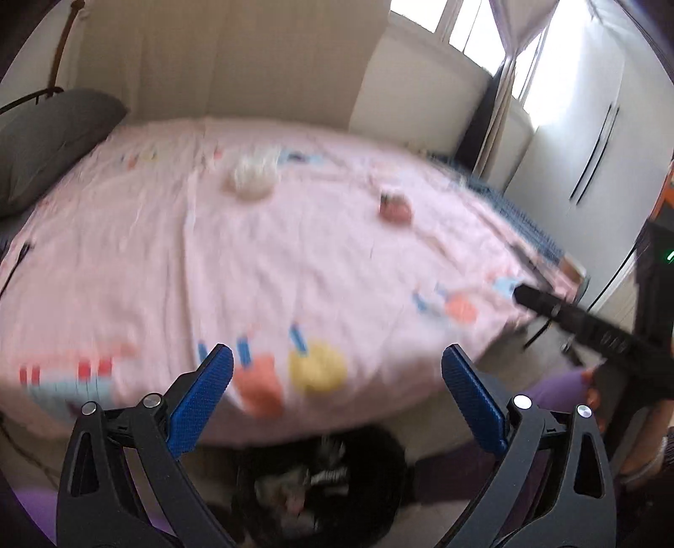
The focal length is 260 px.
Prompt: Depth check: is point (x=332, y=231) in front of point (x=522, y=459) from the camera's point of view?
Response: no

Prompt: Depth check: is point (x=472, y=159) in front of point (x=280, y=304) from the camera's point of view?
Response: no

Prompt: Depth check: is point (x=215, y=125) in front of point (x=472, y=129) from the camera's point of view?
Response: yes

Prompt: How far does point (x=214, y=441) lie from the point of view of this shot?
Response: around 16.9 centimetres

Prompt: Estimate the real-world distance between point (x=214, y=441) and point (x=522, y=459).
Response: around 22.0 centimetres

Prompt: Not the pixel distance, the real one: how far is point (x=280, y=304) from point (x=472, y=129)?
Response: around 140.0 centimetres

